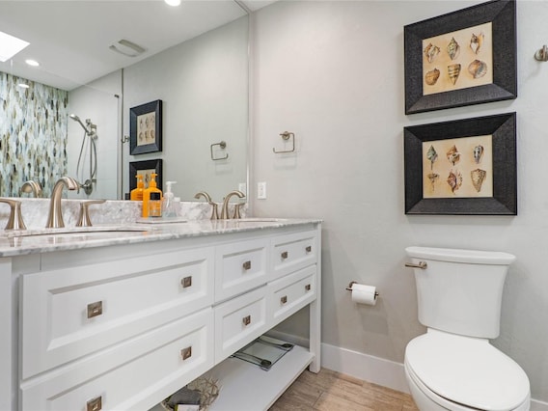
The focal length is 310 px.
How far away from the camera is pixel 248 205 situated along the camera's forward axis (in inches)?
87.5

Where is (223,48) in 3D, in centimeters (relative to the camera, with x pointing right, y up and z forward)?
(-35, 108, 215)

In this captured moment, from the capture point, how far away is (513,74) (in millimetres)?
1417

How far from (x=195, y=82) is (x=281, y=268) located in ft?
4.29

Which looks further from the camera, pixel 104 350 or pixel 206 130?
pixel 206 130

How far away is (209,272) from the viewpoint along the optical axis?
1.07m

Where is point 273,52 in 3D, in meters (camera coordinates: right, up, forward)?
(0.00, 1.06, 2.17)

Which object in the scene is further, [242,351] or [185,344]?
[242,351]

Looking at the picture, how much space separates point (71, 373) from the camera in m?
0.69

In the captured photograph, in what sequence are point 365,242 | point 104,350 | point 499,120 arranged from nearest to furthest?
point 104,350, point 499,120, point 365,242

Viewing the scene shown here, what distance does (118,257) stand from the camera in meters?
0.79

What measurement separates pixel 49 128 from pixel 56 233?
1.62 feet

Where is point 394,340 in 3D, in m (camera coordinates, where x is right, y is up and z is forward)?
(0.67, -0.75, 1.74)

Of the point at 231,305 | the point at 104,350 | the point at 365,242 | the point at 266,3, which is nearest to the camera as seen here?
the point at 104,350

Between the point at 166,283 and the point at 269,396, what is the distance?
34.8 inches

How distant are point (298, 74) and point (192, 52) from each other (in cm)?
69

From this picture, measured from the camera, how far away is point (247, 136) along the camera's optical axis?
223 cm

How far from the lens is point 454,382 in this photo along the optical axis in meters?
1.03

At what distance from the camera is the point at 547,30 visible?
138 centimetres

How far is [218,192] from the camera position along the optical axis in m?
2.11

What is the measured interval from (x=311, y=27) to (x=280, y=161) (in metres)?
0.88

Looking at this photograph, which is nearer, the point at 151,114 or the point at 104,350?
the point at 104,350

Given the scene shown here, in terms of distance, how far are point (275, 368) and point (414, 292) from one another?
0.85 m
